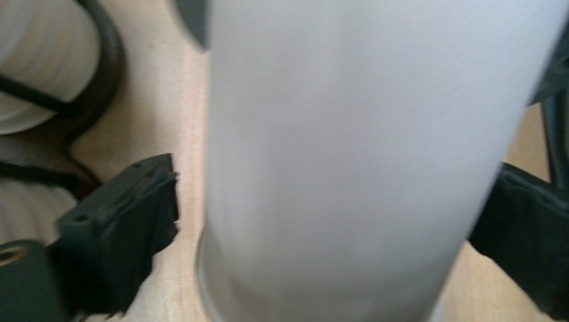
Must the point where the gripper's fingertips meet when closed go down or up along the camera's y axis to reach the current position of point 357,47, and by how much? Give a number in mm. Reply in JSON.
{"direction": "up", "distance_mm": 16}

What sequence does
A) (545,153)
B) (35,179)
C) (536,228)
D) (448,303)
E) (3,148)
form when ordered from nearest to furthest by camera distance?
(536,228) < (35,179) < (3,148) < (448,303) < (545,153)

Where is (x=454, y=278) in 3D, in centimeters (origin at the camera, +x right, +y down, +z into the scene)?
(10.2, 7.0, 17.3)

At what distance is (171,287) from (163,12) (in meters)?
0.16

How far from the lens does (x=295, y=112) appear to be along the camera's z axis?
41mm

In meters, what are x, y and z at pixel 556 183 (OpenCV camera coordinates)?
(0.173, 0.014, 0.185)

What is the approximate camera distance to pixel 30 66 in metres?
0.12

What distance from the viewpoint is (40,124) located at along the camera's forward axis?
0.489ft

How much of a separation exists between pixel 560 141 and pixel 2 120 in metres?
0.31

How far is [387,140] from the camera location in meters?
0.04

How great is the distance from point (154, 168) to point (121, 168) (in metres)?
0.10

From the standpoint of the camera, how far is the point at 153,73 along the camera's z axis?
172 mm

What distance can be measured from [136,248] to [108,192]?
0.01m

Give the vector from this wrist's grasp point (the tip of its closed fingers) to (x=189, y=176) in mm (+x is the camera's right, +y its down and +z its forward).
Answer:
(-64, 7, 54)

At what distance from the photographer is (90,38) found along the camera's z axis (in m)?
0.15

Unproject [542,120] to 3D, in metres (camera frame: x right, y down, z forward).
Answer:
(0.173, -0.028, 0.194)

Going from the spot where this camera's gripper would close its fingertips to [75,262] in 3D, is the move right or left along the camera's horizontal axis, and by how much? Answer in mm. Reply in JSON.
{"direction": "left", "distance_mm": 50}

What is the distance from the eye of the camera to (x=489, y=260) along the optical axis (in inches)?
6.97

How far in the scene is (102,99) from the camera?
158 millimetres

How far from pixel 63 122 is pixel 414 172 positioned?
174 mm

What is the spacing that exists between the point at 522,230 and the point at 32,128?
0.668 ft

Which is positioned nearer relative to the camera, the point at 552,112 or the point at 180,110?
the point at 180,110

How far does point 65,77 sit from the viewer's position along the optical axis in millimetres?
138

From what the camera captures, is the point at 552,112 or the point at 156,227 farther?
the point at 552,112

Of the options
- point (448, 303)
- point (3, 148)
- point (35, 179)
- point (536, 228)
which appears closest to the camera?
point (536, 228)

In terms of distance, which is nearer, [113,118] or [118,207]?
[118,207]

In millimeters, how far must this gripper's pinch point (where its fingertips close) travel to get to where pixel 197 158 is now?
82
